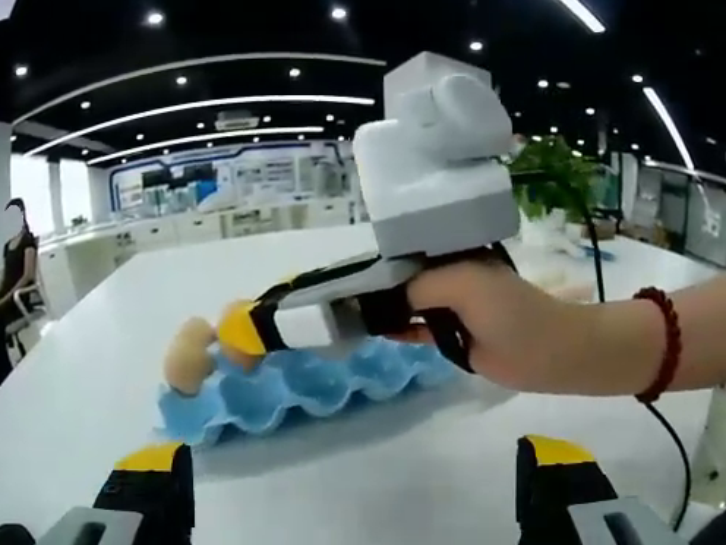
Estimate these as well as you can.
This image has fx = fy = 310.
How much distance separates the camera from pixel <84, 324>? Around 35.8 cm.
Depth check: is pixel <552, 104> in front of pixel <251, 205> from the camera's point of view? No.
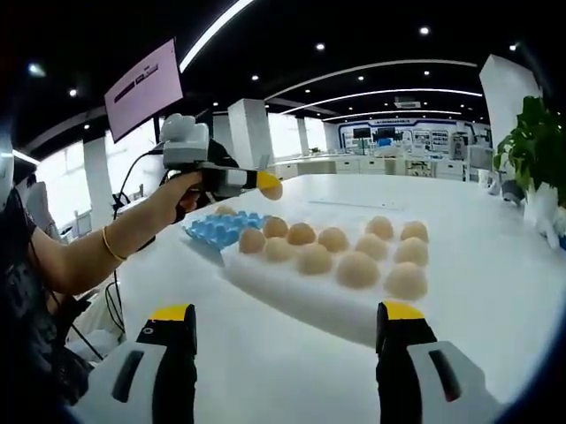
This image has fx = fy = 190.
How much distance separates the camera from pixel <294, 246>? Around 25.3 cm.
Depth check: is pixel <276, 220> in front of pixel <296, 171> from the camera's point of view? Yes.
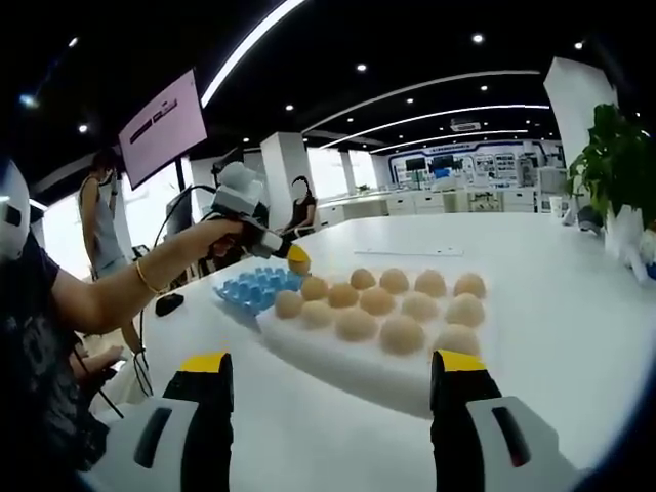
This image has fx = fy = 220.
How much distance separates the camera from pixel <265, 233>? Around 30.9 cm.
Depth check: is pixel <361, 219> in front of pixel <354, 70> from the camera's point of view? Yes.
